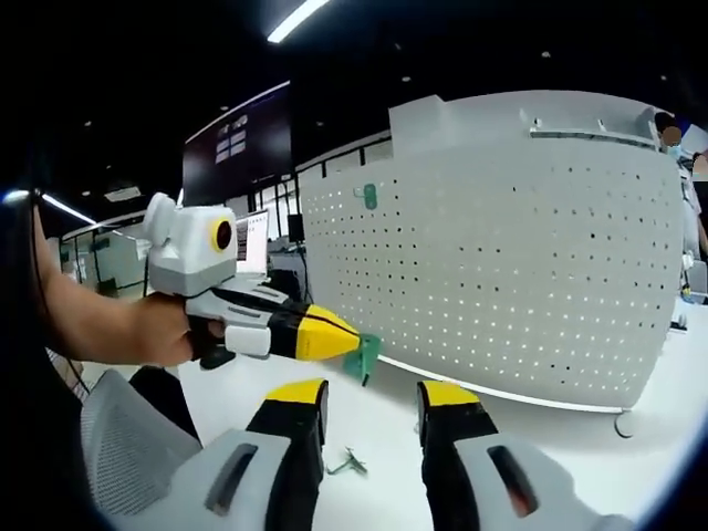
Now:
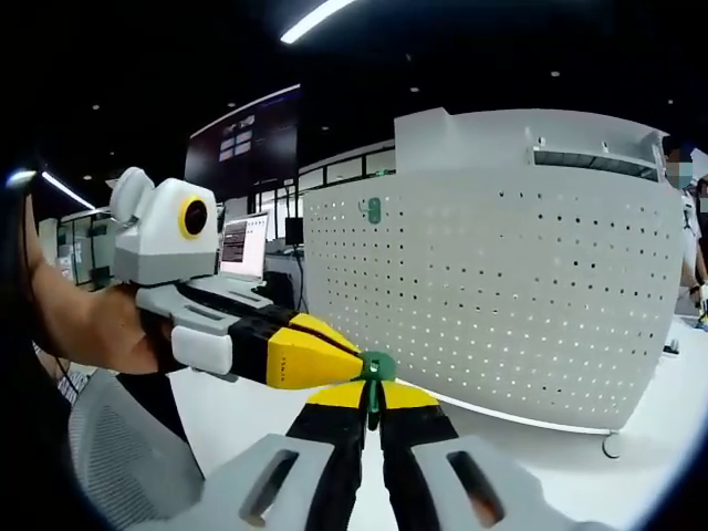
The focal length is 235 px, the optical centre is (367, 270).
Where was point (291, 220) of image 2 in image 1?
[293, 217]
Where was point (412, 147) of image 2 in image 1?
[408, 135]
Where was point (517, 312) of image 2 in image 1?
[519, 288]
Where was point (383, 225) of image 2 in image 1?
[379, 210]
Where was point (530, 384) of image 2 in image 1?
[537, 362]
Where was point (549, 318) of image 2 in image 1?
[552, 292]
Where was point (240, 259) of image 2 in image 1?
[244, 257]
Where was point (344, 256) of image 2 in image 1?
[344, 244]
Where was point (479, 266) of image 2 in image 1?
[478, 243]
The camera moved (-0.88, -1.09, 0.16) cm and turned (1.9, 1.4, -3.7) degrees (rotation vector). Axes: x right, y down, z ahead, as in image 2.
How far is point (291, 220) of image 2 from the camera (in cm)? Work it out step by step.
Match in image 1: (293, 217)
Lens distortion: small
With the camera's turn undone = (293, 217) rotated by (-1.9, -1.4, 3.7) degrees = (291, 220)
Disparity in x = 291 − 291 = 0 px, too small to triangulate
Estimated depth ≈ 277.9 cm
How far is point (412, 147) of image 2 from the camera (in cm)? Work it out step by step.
Match in image 1: (408, 135)
Lens distortion: too large to triangulate
Estimated depth ≈ 269.8 cm
